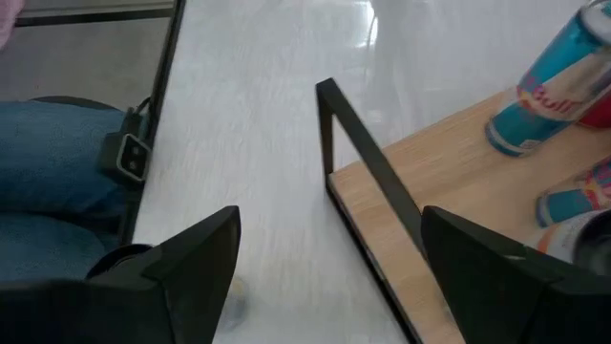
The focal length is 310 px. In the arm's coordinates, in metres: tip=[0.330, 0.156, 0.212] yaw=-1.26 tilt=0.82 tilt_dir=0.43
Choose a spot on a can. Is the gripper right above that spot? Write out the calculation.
Can: at (579, 196)
Where the gripper would land: (342, 288)
Error right in the picture: about 0.175 m
Error up in the picture: about 0.051 m
Picture right, in the arm's axes = (cos(yaw), sin(yaw)) = (cos(-1.26), sin(-1.26)) = (0.306, -0.952)
Picture up, in the arm's axes = (-sin(yaw), cos(yaw)) = (0.952, 0.306)
Move = error right * picture right + error up * picture up = 0.175 * (0.306, -0.952) + 0.051 * (0.952, 0.306) = (0.102, -0.151) m
Target = tip + move = (0.330, 0.156) + (0.102, -0.151) = (0.432, 0.005) m
Length of the move = sqrt(0.102^2 + (-0.151)^2) = 0.182 m
Lined up (within 0.02 m)? 0.182 >= 0.02, so no
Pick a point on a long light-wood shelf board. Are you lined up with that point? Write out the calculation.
Long light-wood shelf board: at (459, 177)
Where the gripper would land: (342, 288)
Error right in the picture: about 0.112 m
Error up in the picture: about 0.089 m
Picture right, in the arm's axes = (cos(yaw), sin(yaw)) = (cos(-1.26), sin(-1.26)) = (0.306, -0.952)
Picture up, in the arm's axes = (-sin(yaw), cos(yaw)) = (0.952, 0.306)
Move = error right * picture right + error up * picture up = 0.112 * (0.306, -0.952) + 0.089 * (0.952, 0.306) = (0.119, -0.079) m
Target = tip + move = (0.330, 0.156) + (0.119, -0.079) = (0.449, 0.077) m
Length of the move = sqrt(0.119^2 + (-0.079)^2) = 0.143 m
Lined up (within 0.02 m)? 0.143 >= 0.02, so no
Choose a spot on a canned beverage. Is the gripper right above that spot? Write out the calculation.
Canned beverage: at (567, 77)
Where the gripper would land: (342, 288)
Error right in the picture: about 0.161 m
Error up in the picture: about 0.118 m
Picture right, in the arm's axes = (cos(yaw), sin(yaw)) = (cos(-1.26), sin(-1.26)) = (0.306, -0.952)
Picture up, in the arm's axes = (-sin(yaw), cos(yaw)) = (0.952, 0.306)
Move = error right * picture right + error up * picture up = 0.161 * (0.306, -0.952) + 0.118 * (0.952, 0.306) = (0.162, -0.117) m
Target = tip + move = (0.330, 0.156) + (0.162, -0.117) = (0.492, 0.039) m
Length of the move = sqrt(0.162^2 + (-0.117)^2) = 0.200 m
Lined up (within 0.02 m)? 0.200 >= 0.02, so no
